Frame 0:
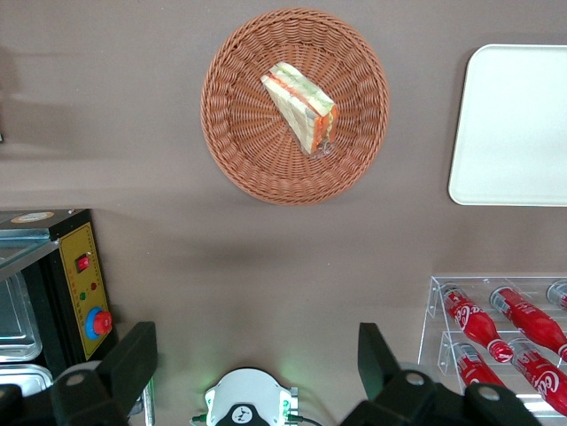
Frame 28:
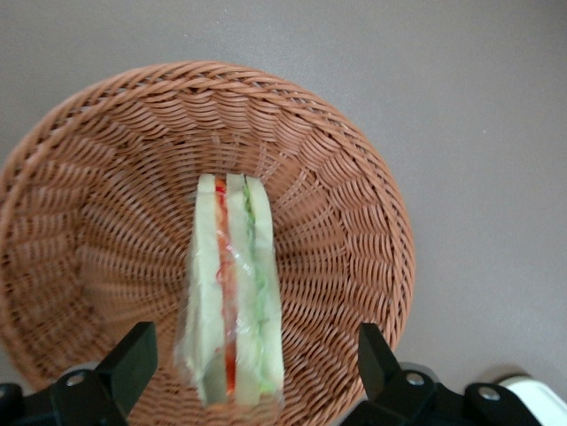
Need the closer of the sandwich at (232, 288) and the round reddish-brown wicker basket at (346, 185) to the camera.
the sandwich
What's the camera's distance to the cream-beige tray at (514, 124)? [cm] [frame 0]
58.5 cm
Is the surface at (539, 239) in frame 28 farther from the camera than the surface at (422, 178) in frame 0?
nope
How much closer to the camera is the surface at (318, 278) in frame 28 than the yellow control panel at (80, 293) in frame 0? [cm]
29.7 cm
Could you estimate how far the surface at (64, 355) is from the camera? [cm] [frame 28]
26.0 cm
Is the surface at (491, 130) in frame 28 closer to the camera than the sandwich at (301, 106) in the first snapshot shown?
yep
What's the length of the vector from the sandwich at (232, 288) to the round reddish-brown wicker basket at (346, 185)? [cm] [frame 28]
11.2 cm
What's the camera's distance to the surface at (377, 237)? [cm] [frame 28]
25.3 cm
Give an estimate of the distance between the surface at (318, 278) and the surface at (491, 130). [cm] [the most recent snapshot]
18.7 cm
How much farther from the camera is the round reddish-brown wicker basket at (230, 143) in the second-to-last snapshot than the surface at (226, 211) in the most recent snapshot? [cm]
35.2 cm
